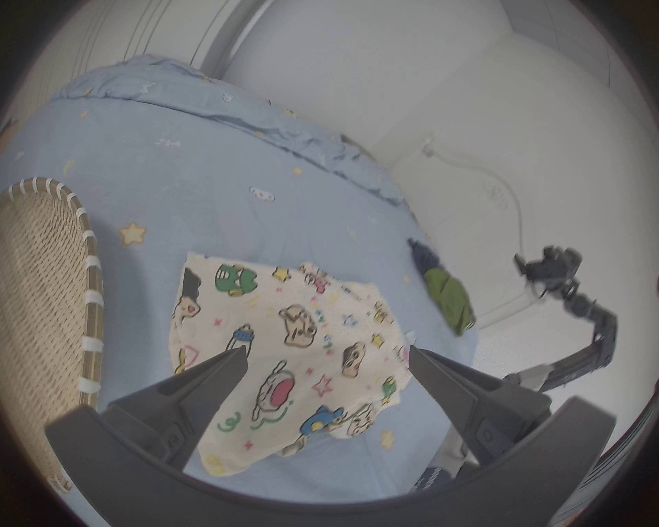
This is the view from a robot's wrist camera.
[request] Which of these two is further from the camera: the spot at column 245, row 285, the spot at column 369, row 204?
[reply] the spot at column 369, row 204
[request] From this vantage point, how far off is the spot at column 327, row 223 (centimetres)?
[reply] approx. 41.6 centimeters
[request] Camera distance of the spot at column 365, row 330 (centimetres)?
[reply] approx. 24.4 centimeters
[request] Is the spot at column 369, row 413 more in the foreground than the spot at column 227, row 230?
[reply] yes
[request] what depth is the spot at column 290, row 101 at
In centimetres, please.
[reply] approx. 110.6 centimeters
